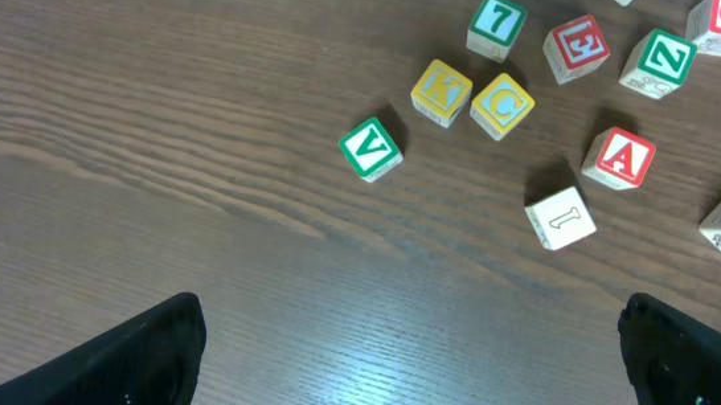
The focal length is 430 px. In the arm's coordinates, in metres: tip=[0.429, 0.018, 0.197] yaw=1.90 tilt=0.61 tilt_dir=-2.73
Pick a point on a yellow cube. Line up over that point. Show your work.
Yellow cube: pixel (503, 105)
Spot straight below the gripper: (424, 261)
Offset right in the picture ≈ 0.051 m
Offset up in the picture ≈ 0.099 m
Picture right, in the arm's axes = (cos(yaw), sin(yaw)) = (cos(1.90), sin(1.90)) = (-0.323, 0.946)
Picture up, in the arm's axes = (-sin(yaw), cos(yaw)) = (-0.946, -0.323)
Move = offset right × picture right + offset up × picture up = 0.051 × (-0.323, 0.946) + 0.099 × (-0.946, -0.323) = (-0.110, 0.016) m
New position = tip + move = (0.429, 0.018) + (-0.110, 0.016) = (0.319, 0.034) m
Length of the move = √((-0.110)² + 0.016²) = 0.111 m
Lined up before the move (within 0.02 m)? 0.111 ≥ 0.02, so no
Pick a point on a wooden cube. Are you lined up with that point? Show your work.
Wooden cube: pixel (577, 49)
Spot straight below the gripper: (424, 261)
Offset right in the picture ≈ 0.098 m
Offset up in the picture ≈ 0.135 m
Picture right, in the arm's axes = (cos(yaw), sin(yaw)) = (cos(1.90), sin(1.90)) = (-0.323, 0.946)
Picture up, in the arm's axes = (-sin(yaw), cos(yaw)) = (-0.946, -0.323)
Move = offset right × picture right + offset up × picture up = 0.098 × (-0.323, 0.946) + 0.135 × (-0.946, -0.323) = (-0.159, 0.049) m
New position = tip + move = (0.429, 0.018) + (-0.159, 0.049) = (0.270, 0.067) m
Length of the move = √((-0.159)² + 0.049²) = 0.166 m
Lined up (within 0.02 m)? 0.166 ≥ 0.02, so no
